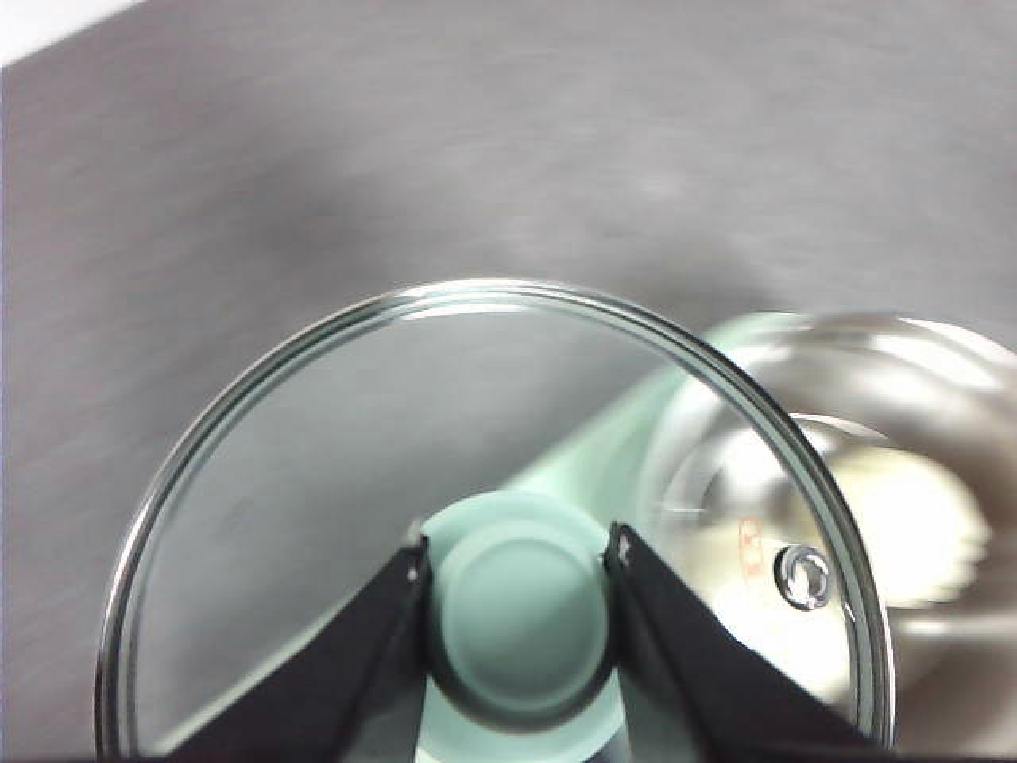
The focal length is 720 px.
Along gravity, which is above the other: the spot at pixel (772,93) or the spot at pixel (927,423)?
spot at pixel (927,423)
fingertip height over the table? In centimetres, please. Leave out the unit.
23.8
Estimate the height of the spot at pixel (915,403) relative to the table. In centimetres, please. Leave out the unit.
10.8
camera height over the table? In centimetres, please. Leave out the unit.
36.4
